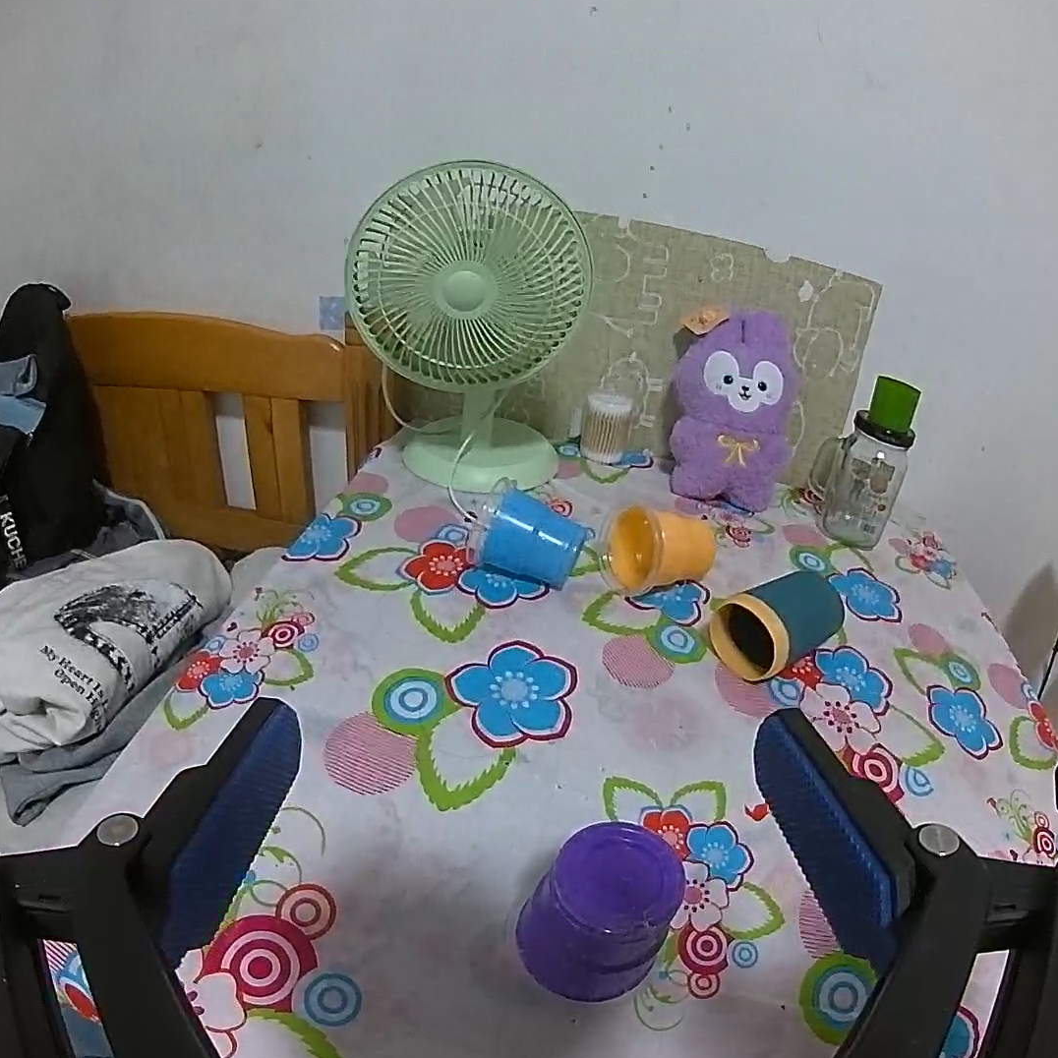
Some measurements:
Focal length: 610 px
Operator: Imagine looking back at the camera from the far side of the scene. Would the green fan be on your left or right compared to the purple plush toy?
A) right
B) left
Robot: A
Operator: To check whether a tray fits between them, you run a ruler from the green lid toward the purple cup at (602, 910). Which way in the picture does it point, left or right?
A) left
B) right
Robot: A
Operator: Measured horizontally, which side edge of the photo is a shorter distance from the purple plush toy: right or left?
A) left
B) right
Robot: B
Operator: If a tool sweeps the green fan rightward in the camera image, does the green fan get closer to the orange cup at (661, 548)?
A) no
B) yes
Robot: B
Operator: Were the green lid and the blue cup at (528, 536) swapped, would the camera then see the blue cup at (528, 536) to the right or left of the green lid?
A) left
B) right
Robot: B
